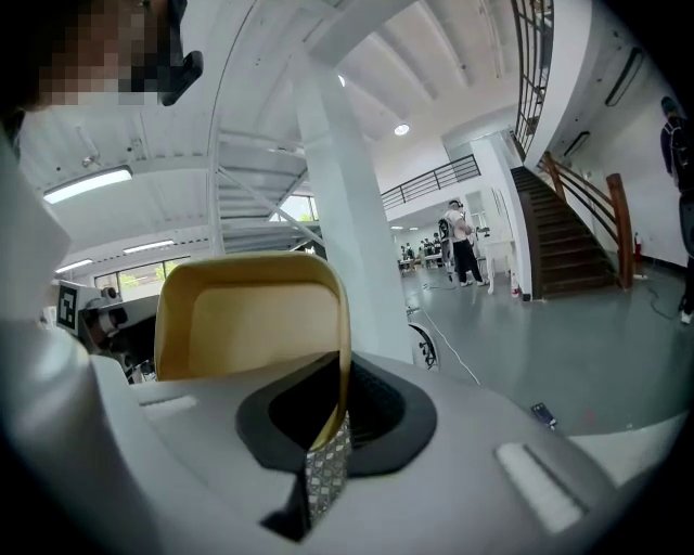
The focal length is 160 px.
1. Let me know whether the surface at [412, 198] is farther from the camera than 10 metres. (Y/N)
N.
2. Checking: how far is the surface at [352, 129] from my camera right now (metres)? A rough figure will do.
0.69
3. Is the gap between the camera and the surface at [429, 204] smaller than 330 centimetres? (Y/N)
N.
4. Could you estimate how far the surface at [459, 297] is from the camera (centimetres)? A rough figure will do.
215
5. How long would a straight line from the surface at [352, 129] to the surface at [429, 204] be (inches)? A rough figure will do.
188
